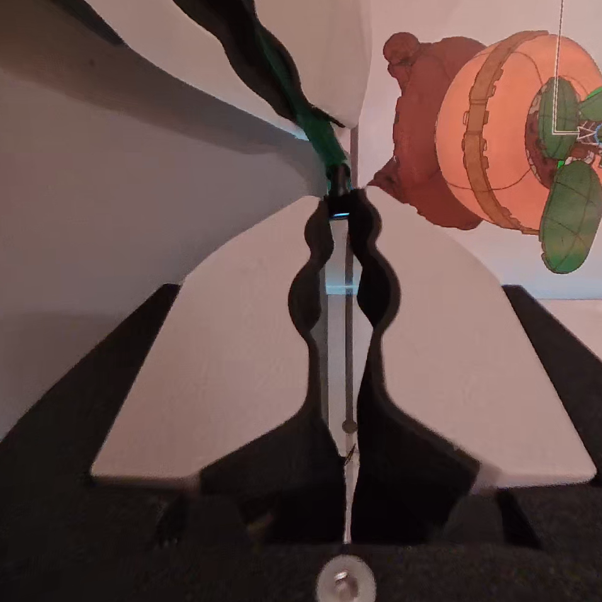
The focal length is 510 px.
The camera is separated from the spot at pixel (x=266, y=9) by 10.4 cm.
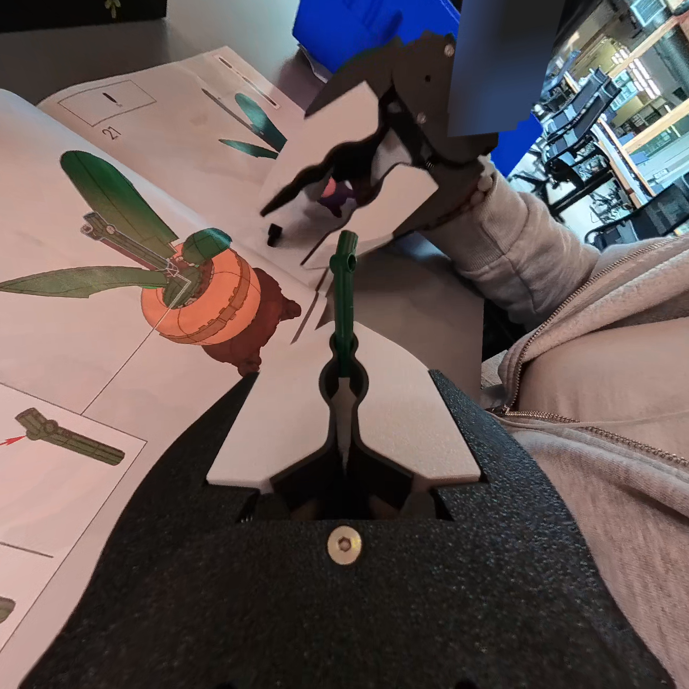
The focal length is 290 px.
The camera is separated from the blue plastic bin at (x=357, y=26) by 28.3 cm.
